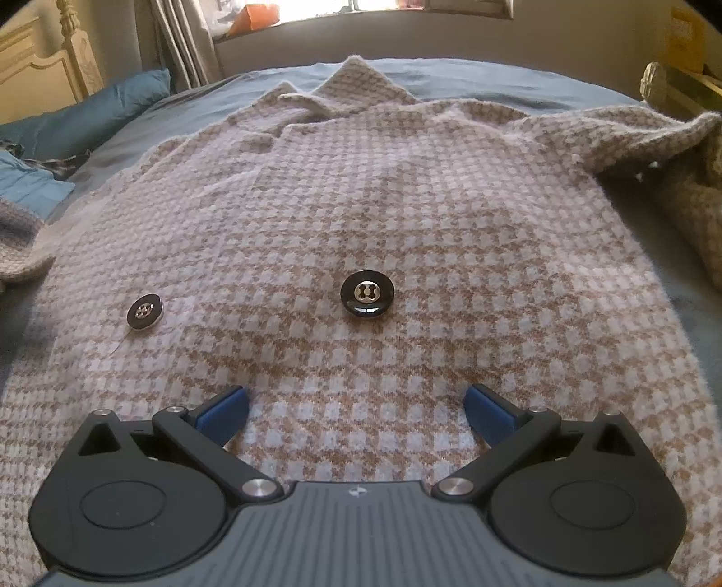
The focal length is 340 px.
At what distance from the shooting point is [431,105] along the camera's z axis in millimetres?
333

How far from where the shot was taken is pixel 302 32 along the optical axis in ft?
3.60

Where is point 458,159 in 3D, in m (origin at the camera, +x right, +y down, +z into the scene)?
(0.083, -0.128, 0.254)

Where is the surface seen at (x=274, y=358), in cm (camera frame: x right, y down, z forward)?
(-4.0, 2.2, 15.3)

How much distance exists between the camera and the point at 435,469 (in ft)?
0.38

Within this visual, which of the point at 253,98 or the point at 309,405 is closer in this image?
the point at 309,405

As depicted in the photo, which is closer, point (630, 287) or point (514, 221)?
point (630, 287)

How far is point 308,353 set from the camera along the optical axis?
0.15m

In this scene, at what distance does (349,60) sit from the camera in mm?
359

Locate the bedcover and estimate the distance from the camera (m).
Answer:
(474, 84), 0.437 m

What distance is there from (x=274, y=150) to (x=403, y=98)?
0.591 feet

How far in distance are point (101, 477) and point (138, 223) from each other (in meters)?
0.28

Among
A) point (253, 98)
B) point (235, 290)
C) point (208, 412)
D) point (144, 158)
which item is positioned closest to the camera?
point (208, 412)

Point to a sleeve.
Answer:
(654,136)

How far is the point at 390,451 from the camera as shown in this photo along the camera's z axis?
0.12 metres

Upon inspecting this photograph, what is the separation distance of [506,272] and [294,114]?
33.7 centimetres

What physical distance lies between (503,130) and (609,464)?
0.34 meters

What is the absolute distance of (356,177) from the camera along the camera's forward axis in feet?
0.79

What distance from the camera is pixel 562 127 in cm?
22.9
